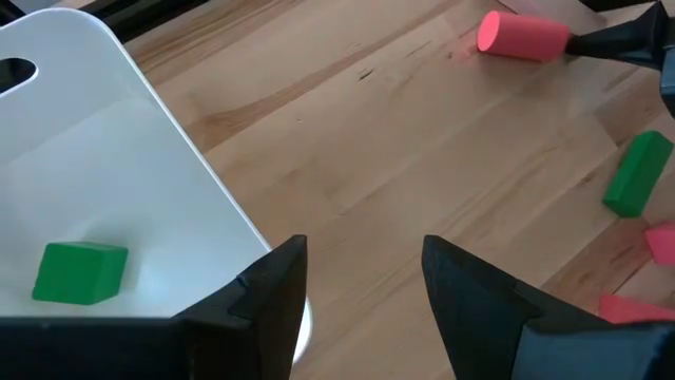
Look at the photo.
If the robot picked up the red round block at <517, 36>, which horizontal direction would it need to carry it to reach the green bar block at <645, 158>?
Right
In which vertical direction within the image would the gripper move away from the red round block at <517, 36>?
Down
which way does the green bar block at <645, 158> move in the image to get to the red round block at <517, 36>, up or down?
Up
